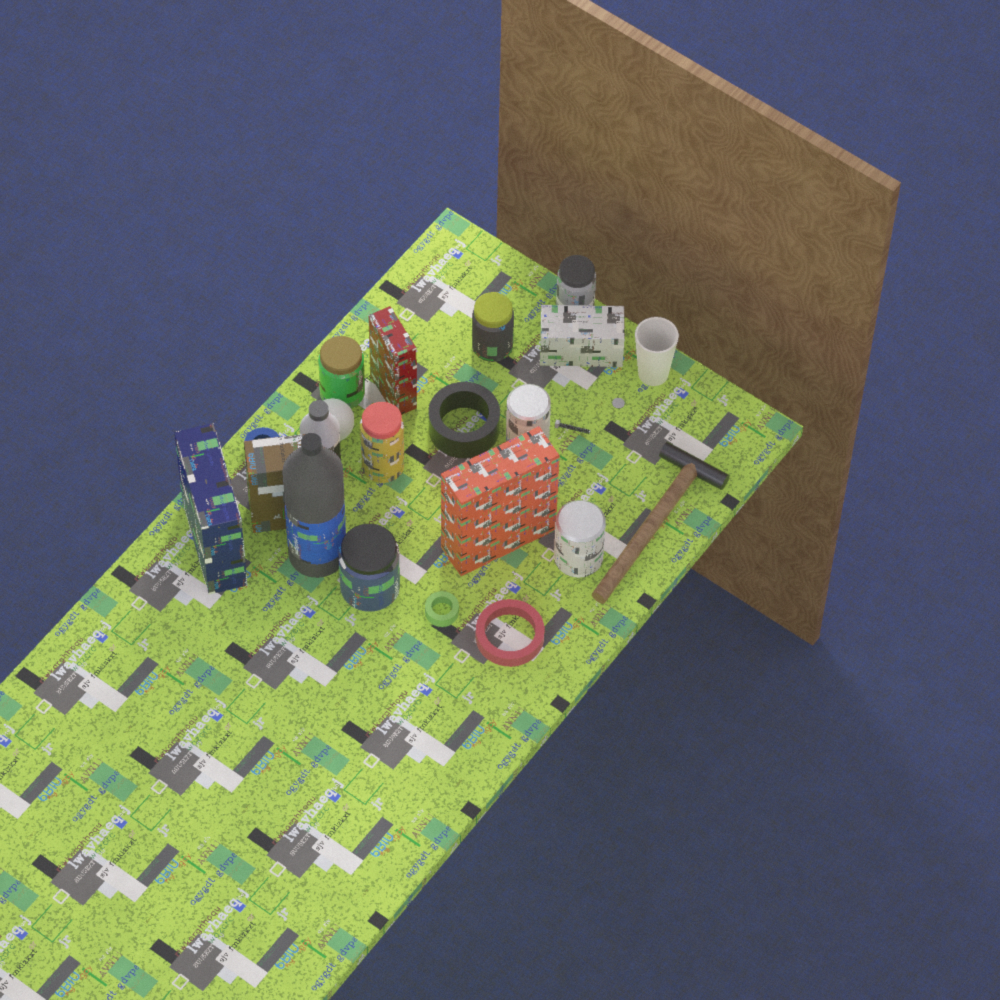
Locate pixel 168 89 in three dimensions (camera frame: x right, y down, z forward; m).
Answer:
(-0.644, -0.798, 7.059)

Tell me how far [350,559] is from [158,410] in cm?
142.3

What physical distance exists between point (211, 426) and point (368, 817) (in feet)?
2.050

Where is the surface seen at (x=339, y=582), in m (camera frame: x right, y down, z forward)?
(-0.241, 0.124, 5.447)

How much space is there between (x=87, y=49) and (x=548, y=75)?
5.662 feet

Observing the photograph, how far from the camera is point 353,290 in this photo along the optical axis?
6.815 metres

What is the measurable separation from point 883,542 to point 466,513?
144.1cm

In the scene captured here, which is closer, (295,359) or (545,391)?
(545,391)

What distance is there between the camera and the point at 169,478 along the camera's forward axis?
659.2 centimetres

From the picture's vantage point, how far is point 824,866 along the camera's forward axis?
6201 millimetres

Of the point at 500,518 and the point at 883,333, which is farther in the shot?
the point at 883,333

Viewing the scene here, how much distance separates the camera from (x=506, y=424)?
552.6 cm

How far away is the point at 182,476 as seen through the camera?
5399 millimetres

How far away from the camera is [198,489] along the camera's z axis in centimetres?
530.2

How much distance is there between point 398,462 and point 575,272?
414 millimetres

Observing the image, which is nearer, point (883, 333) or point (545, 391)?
point (545, 391)

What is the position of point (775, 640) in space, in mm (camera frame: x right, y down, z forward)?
(488, 249, 6432)

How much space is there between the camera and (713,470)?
5529mm

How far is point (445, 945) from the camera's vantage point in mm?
6114

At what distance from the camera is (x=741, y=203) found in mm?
5557

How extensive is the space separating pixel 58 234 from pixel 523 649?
188.7 cm
